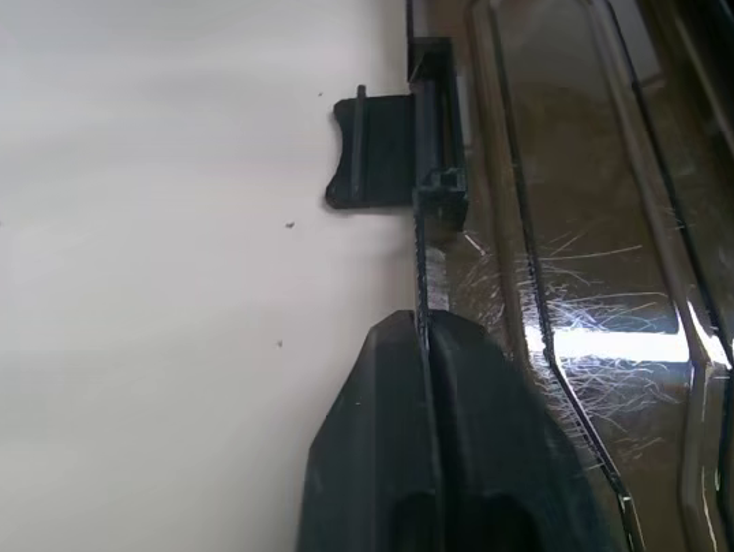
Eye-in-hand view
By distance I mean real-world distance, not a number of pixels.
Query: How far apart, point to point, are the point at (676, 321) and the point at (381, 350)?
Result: 0.064 m or so.
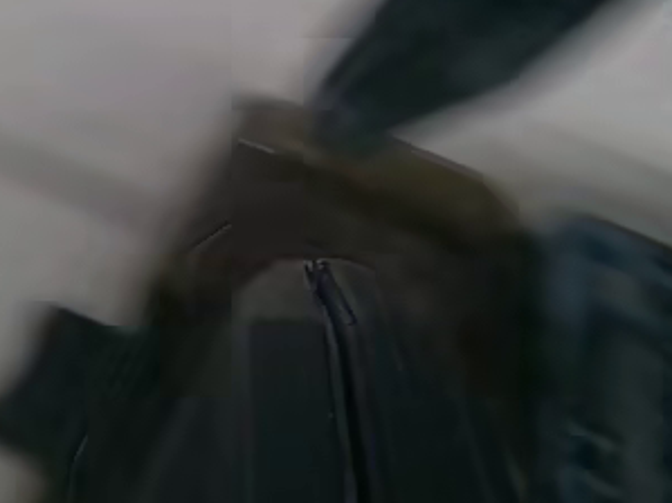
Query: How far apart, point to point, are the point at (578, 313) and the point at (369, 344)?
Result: 0.157 m or so.
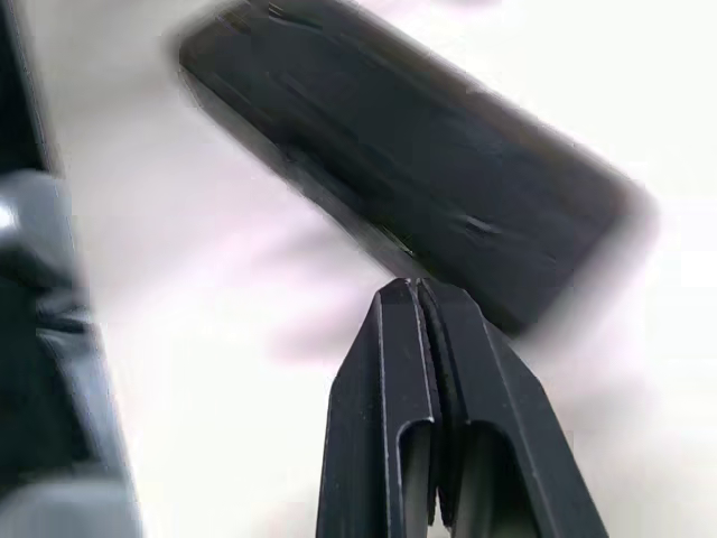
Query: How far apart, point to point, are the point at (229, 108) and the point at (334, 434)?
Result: 0.142 m or so.
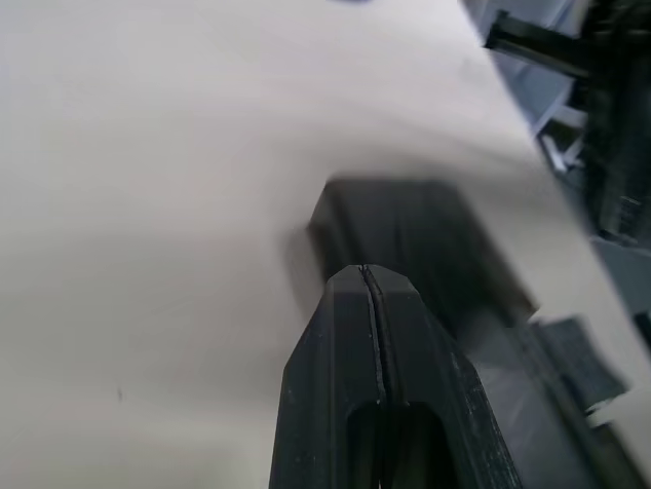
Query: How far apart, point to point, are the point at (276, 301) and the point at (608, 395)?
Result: 0.125 m or so.
